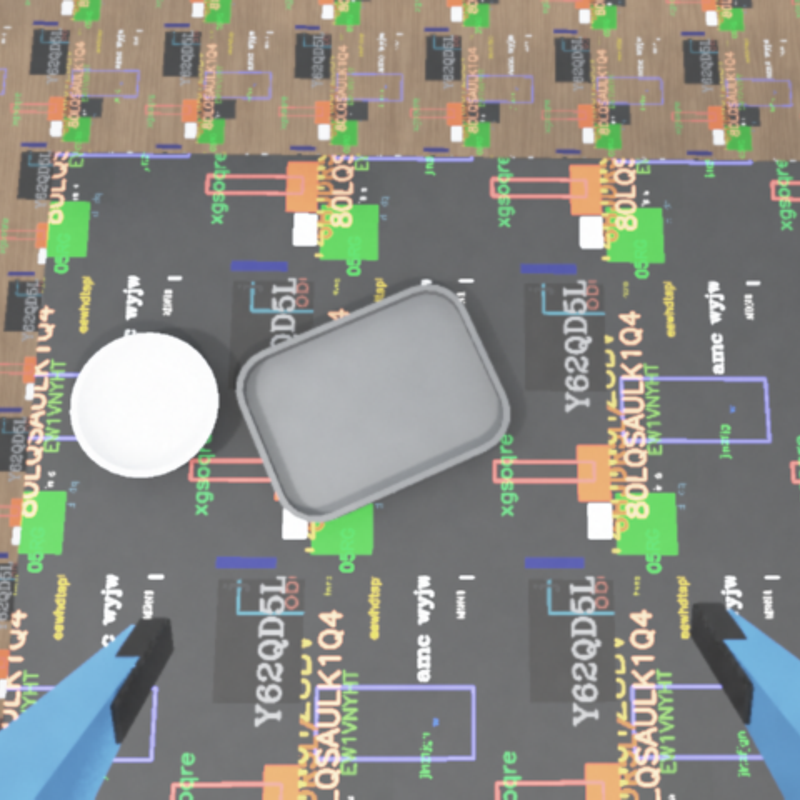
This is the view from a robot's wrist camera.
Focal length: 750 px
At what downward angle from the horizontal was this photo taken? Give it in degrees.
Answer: 81
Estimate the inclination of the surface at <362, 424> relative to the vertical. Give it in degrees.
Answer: 90
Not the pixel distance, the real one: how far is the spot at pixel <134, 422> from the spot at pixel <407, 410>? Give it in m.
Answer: 0.15
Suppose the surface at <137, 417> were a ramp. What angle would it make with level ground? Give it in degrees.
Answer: 0
